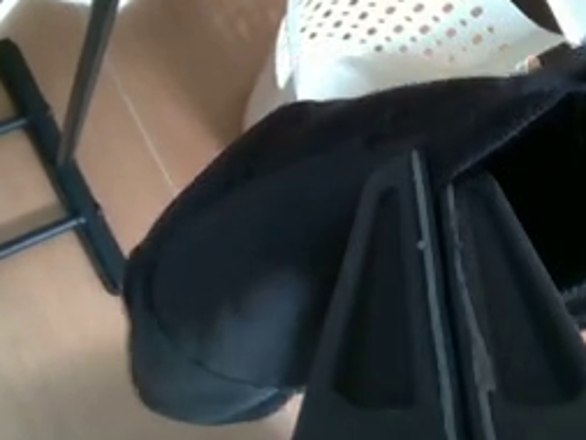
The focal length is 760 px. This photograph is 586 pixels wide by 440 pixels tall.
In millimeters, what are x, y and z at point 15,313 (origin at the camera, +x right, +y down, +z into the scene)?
(-379, 129, 1084)

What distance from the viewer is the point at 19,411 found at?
3.453 feet

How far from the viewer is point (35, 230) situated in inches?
43.91

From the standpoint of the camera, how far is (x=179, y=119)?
123.8 centimetres

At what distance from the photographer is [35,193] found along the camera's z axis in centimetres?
113.4

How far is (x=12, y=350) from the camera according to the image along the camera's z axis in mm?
1071

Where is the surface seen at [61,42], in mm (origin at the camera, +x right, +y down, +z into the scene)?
(-351, -273, 1195)

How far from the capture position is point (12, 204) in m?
1.120

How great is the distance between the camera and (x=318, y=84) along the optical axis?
127.1cm

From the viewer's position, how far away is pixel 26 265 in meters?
1.105

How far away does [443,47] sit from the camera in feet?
3.919

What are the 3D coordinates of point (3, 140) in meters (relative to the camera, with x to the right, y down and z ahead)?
(-0.416, -0.117, 1.141)
